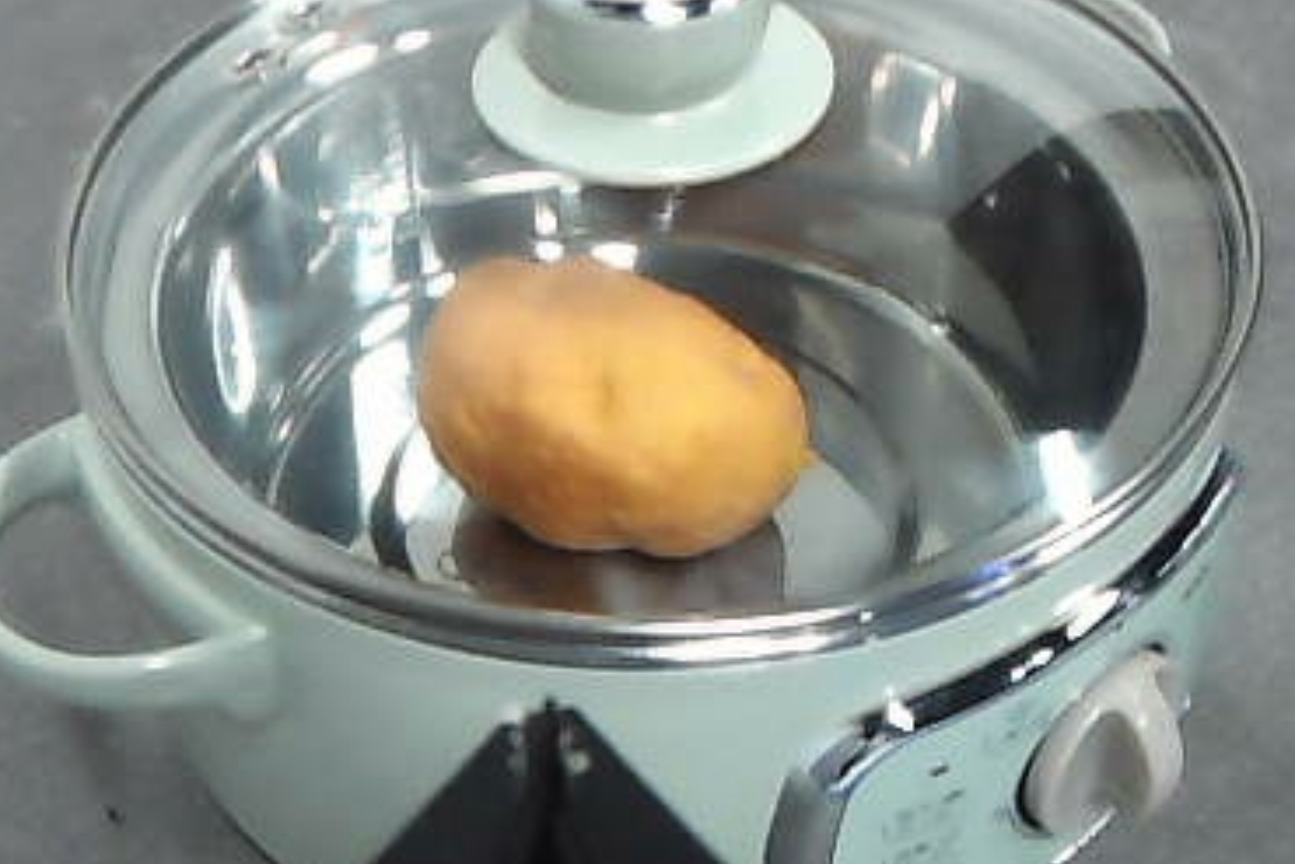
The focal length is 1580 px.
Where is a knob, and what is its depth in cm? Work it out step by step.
Pixel: (1114, 757)
Edge pixels: (1038, 824), (1184, 693)
Apparent size = √((1184 - 1038)² + (824 - 693)²) = 196 px
True size ≈ 3.7 cm
Depth = focal length · true size / apparent size = 1580 · 3.7 / 196 = 29.8 cm
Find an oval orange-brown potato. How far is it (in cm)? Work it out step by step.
Pixel: (593, 404)
Edge pixels: (424, 341), (788, 487)
Apparent size = √((788 - 424)² + (487 - 341)²) = 392 px
True size ≈ 8.9 cm
Depth = focal length · true size / apparent size = 1580 · 8.9 / 392 = 35.9 cm
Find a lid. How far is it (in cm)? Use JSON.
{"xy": [918, 159], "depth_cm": 39.0}
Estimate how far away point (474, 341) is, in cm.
35.9
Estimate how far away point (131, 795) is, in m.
0.403
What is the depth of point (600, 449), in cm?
33.8
